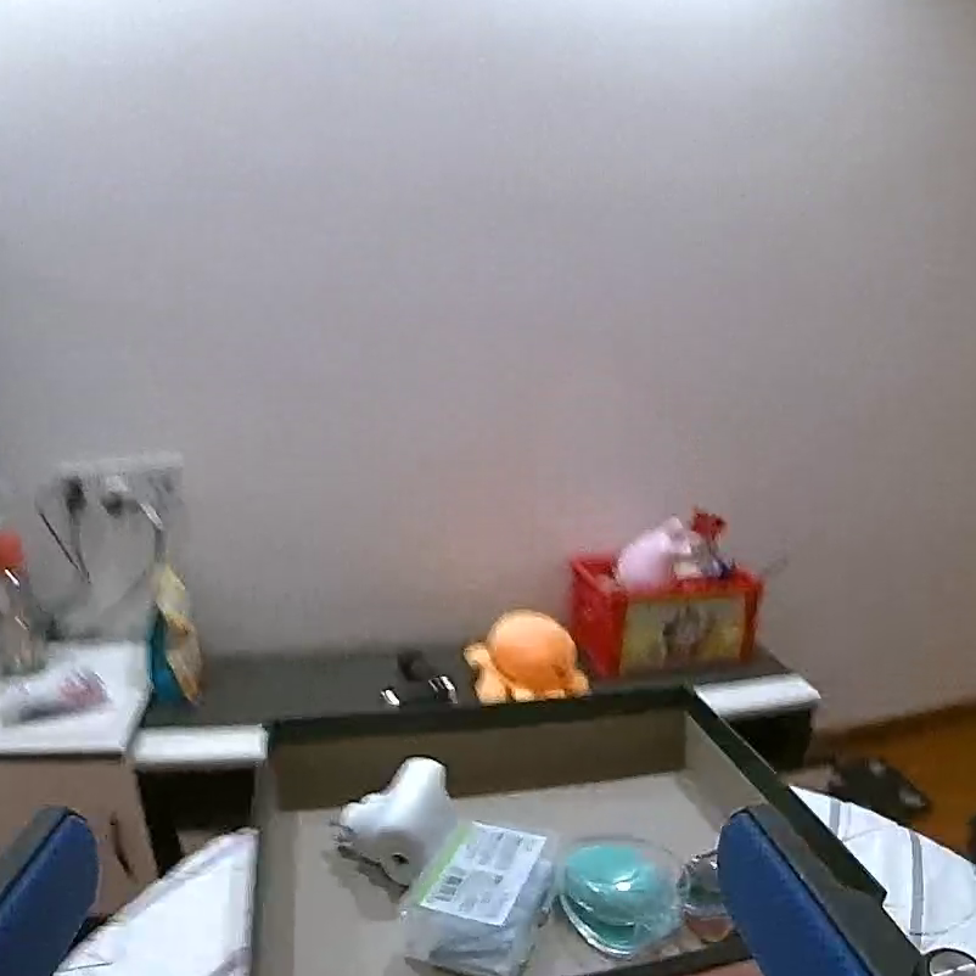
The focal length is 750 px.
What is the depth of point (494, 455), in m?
1.377
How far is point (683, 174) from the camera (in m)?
1.233
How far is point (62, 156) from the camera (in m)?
1.099
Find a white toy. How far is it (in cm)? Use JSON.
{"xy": [394, 828], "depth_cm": 36.3}
